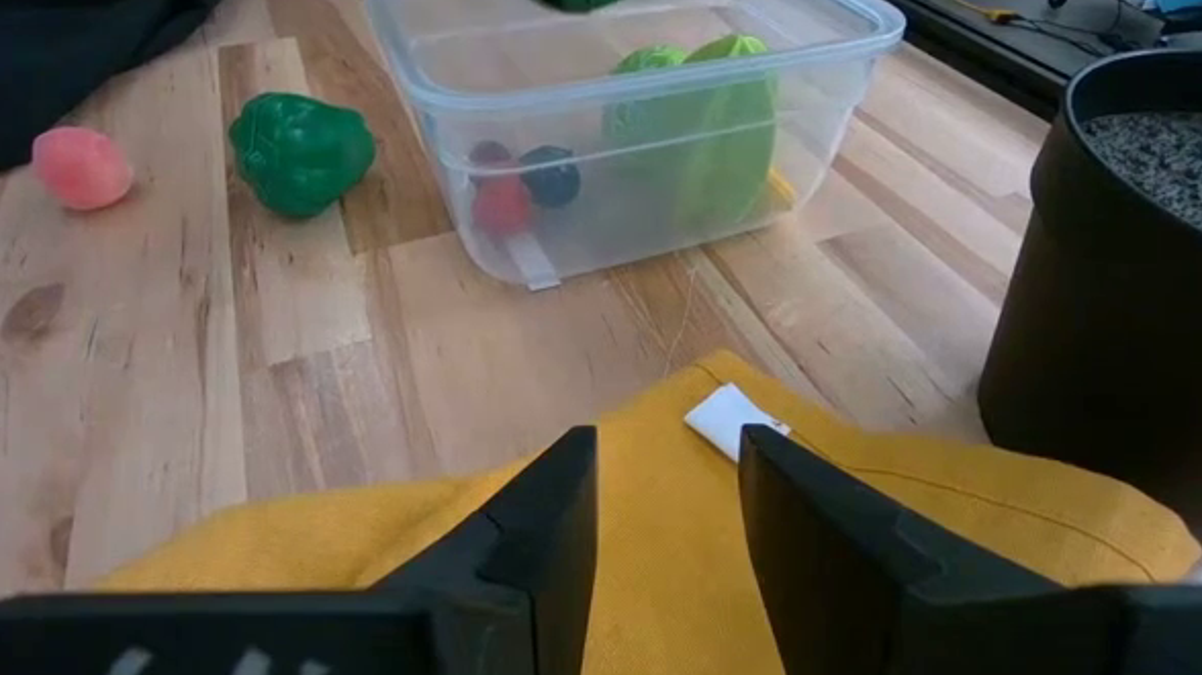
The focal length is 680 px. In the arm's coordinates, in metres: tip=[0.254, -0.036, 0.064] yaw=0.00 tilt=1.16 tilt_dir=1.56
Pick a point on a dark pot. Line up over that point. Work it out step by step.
Dark pot: at (1117, 389)
Going straight down, the gripper lands at: (650, 640)
Offset right in the picture: about 0.110 m
Offset up in the picture: about 0.041 m
Picture right, in the arm's axes = (cos(yaw), sin(yaw)) = (cos(0.00), sin(0.00)) = (1.000, 0.000)
Picture up, in the arm's axes = (-sin(yaw), cos(yaw)) = (0.000, 1.000)
Move = offset right * picture right + offset up * picture up = 0.110 * (1.000, 0.000) + 0.041 * (0.000, 1.000) = (0.110, 0.041) m
Goal = tip + move = (0.254, -0.036) + (0.110, 0.041) = (0.364, 0.005) m
Length of the move = sqrt(0.110^2 + 0.041^2) = 0.117 m
Lined up before the move (within 0.02 m)? 0.117 >= 0.02, so no
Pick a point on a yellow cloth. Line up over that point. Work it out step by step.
Yellow cloth: at (679, 641)
Going straight down, the gripper lands at: (650, 640)
Offset right in the picture: about 0.007 m
Offset up in the picture: about 0.000 m
Picture right, in the arm's axes = (cos(yaw), sin(yaw)) = (cos(0.00), sin(0.00)) = (1.000, 0.000)
Picture up, in the arm's axes = (-sin(yaw), cos(yaw)) = (0.000, 1.000)
Move = offset right * picture right + offset up * picture up = 0.007 * (1.000, 0.000) + 0.000 * (0.000, 1.000) = (0.007, 0.000) m
Goal = tip + move = (0.254, -0.036) + (0.007, 0.000) = (0.261, -0.036) m
Length of the move = sqrt(0.007^2 + 0.000^2) = 0.007 m
Lined up before the move (within 0.02 m)? 0.007 < 0.02, so yes
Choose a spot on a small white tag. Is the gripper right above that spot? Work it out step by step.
Small white tag: at (716, 418)
Going straight down, the gripper lands at: (650, 640)
Offset right in the picture: about 0.021 m
Offset up in the picture: about 0.058 m
Picture right, in the arm's axes = (cos(yaw), sin(yaw)) = (cos(0.00), sin(0.00)) = (1.000, 0.000)
Picture up, in the arm's axes = (-sin(yaw), cos(yaw)) = (0.000, 1.000)
Move = offset right * picture right + offset up * picture up = 0.021 * (1.000, 0.000) + 0.058 * (0.000, 1.000) = (0.021, 0.058) m
Goal = tip + move = (0.254, -0.036) + (0.021, 0.058) = (0.275, 0.022) m
Length of the move = sqrt(0.021^2 + 0.058^2) = 0.062 m
Lined up (within 0.02 m)? 0.062 >= 0.02, so no
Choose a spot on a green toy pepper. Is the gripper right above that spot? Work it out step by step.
Green toy pepper: at (303, 142)
Going straight down, the gripper lands at: (650, 640)
Offset right in the picture: about -0.127 m
Offset up in the picture: about 0.171 m
Picture right, in the arm's axes = (cos(yaw), sin(yaw)) = (cos(0.00), sin(0.00)) = (1.000, 0.000)
Picture up, in the arm's axes = (-sin(yaw), cos(yaw)) = (0.000, 1.000)
Move = offset right * picture right + offset up * picture up = -0.127 * (1.000, 0.000) + 0.171 * (0.000, 1.000) = (-0.127, 0.171) m
Goal = tip + move = (0.254, -0.036) + (-0.127, 0.171) = (0.127, 0.135) m
Length of the move = sqrt((-0.127)^2 + 0.171^2) = 0.213 m
Lined up (within 0.02 m)? 0.213 >= 0.02, so no
